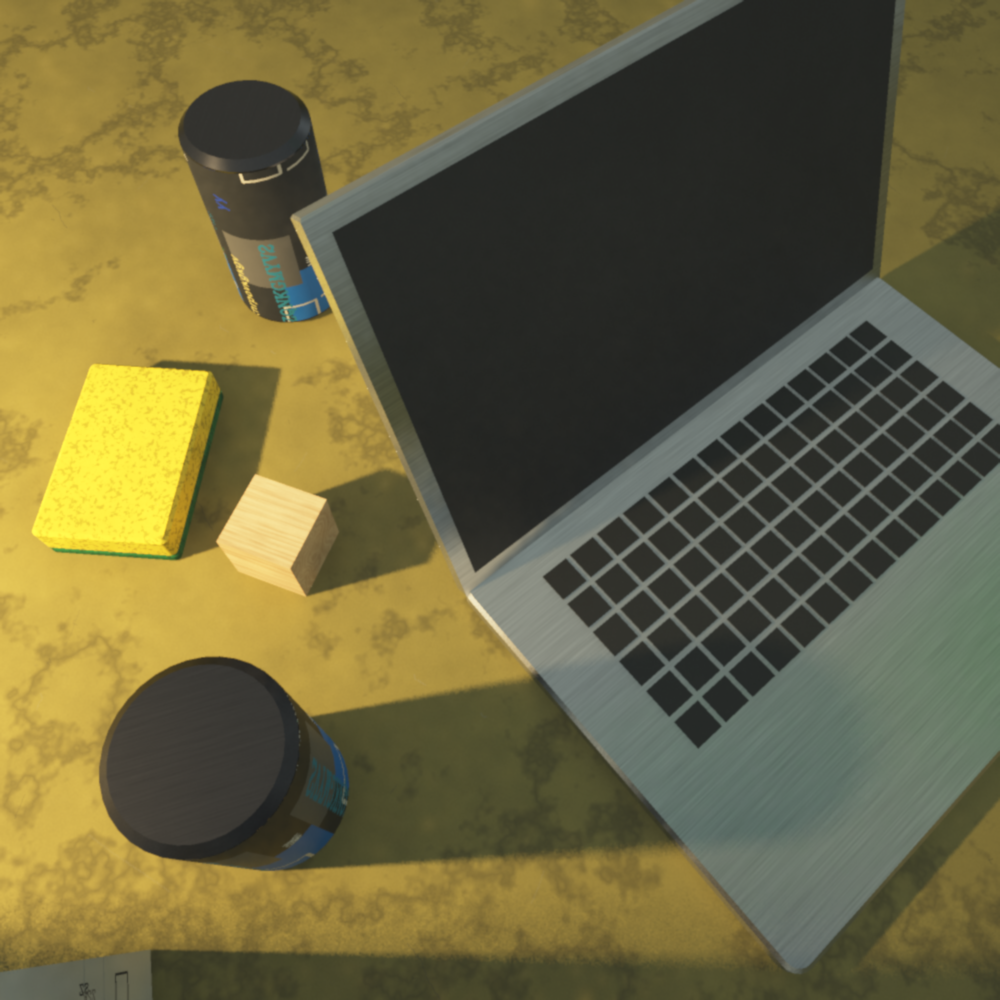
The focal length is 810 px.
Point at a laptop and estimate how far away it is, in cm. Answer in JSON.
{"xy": [701, 439], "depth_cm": 45.3}
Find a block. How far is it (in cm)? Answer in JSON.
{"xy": [279, 535], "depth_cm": 39.2}
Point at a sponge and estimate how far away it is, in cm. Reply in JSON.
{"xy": [131, 463], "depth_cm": 42.4}
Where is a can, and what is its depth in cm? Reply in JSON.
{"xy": [221, 769], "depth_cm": 26.5}
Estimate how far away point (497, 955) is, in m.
0.349
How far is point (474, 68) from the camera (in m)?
0.608
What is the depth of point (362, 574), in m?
0.426
